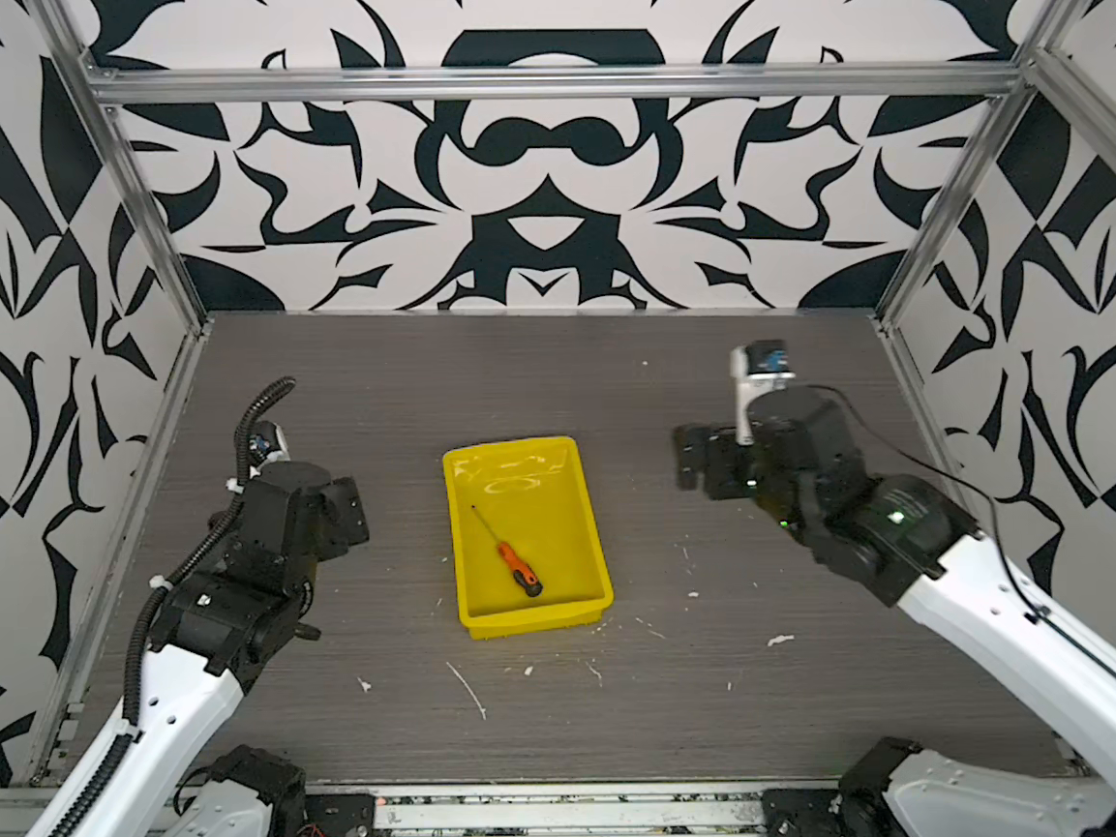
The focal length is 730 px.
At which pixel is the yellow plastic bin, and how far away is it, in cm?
(530, 554), 94.6 cm
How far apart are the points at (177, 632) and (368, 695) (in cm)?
38.2
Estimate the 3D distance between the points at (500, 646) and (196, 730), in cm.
44.4
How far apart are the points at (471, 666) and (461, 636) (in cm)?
3.7
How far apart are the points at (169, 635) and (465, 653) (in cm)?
43.9
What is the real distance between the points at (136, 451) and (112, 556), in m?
0.18
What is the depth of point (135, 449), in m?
1.12
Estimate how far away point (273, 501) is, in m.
0.56
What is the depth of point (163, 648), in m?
0.51
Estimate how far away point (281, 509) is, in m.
0.56
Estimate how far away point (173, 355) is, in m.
1.25
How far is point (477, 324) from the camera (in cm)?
124.6
